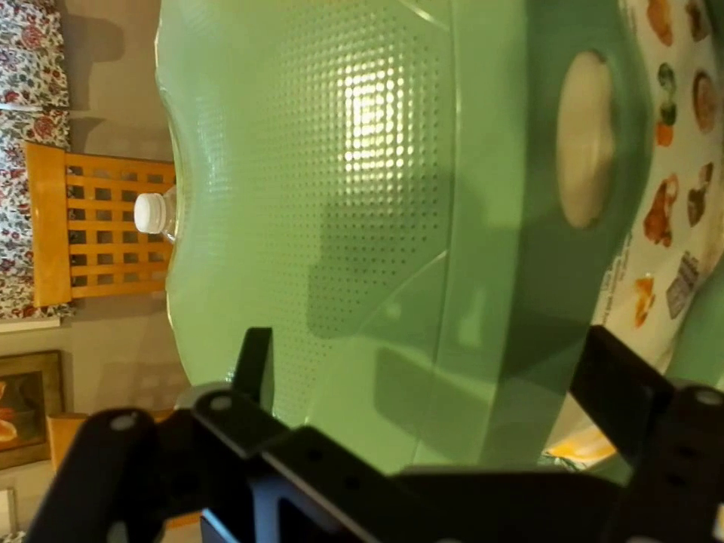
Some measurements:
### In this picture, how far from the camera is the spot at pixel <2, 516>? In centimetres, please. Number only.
145.2

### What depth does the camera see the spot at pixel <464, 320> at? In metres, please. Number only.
0.140

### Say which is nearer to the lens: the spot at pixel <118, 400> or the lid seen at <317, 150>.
lid seen at <317, 150>

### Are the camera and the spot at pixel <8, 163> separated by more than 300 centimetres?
No.

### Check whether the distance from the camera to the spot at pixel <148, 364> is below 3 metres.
Yes.

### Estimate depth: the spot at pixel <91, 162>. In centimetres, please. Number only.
142.0

